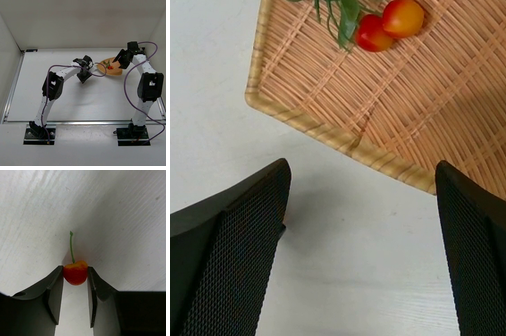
Prompt: Does reaching the woven fruit bowl at [466, 113] mean moving the hand left or right?
Response: Right.

